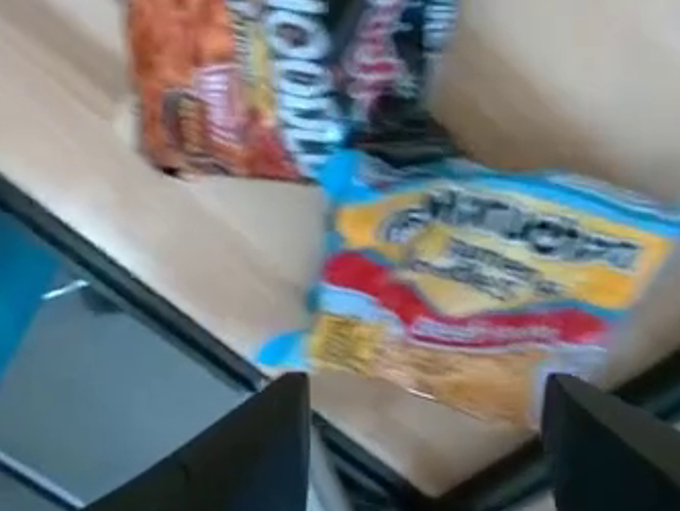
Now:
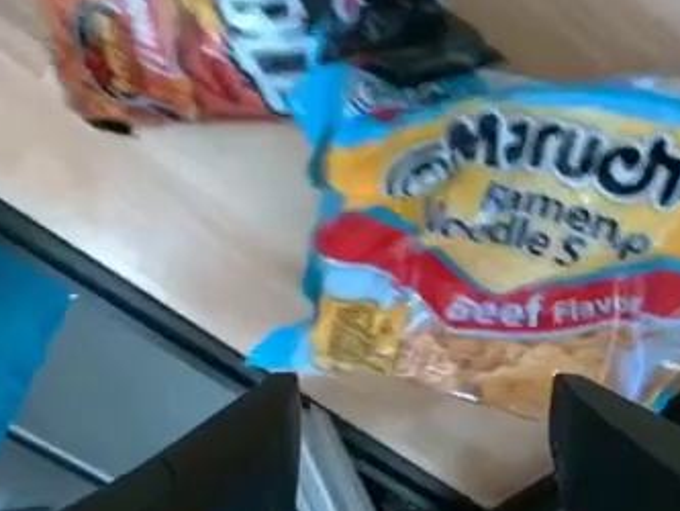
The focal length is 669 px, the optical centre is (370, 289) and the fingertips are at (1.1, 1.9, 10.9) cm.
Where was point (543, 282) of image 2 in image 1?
[486, 311]
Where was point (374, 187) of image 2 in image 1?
[367, 234]
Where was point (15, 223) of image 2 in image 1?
[56, 230]
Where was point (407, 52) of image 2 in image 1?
[400, 143]
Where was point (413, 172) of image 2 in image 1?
[395, 226]
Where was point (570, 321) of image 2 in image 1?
[503, 341]
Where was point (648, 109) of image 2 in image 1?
[560, 196]
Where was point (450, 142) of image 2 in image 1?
[423, 207]
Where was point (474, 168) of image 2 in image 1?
[440, 227]
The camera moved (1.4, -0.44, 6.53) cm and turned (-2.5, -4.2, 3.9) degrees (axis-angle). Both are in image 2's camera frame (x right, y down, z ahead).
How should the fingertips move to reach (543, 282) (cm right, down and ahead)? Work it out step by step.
Same point in image 1: (486, 311)
Lens distortion: small, but the shift is too small to rely on once the turn is undone
Estimated depth ≈ 17.7 cm
Right of the camera = (x - centre x) × depth / focal length = (543 - 370) × 17.7 / 669 = 4.6 cm
Down from the camera = (y - centre y) × depth / focal length = (282 - 289) × 17.7 / 669 = -0.2 cm
From the fingertips = (right, down, depth) - fingertips = (4.6, -0.2, 17.7) - (1.1, 1.9, 10.9) = (3.5, -2.1, 6.8) cm
Would the fingertips close on that exact spot? no
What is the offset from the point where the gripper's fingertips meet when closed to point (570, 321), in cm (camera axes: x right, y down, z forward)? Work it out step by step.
Same point in image 1: (503, 341)
Lens distortion: small
Corrected for the turn = (503, 341) rotated by (2.5, 4.2, -3.9) degrees = (557, 301)
Shift in y = 301 - 321 = -20 px
Pixels from centre = 301 - 289 = 12 px
Depth = (focal length × move down - pixels from centre × move ahead) / shift = (669 × (-0.44) - 12 × 6.53) / (-20) = (-294.36 - 78.36) / (-20) = -372.72 / (-20) = 18.6 cm
Right of the camera = (x - centre x) × depth / focal length = (570 - 370) × 18.6 / 669 = 5.6 cm
Down from the camera = (y - centre y) × depth / focal length = (321 - 289) × 18.6 / 669 = 0.9 cm
From the fingertips = (right, down, depth) - fingertips = (5.6, 0.9, 18.6) - (1.1, 1.9, 10.9) = (4.5, -1.0, 7.7) cm
Would the fingertips close on that exact spot? no
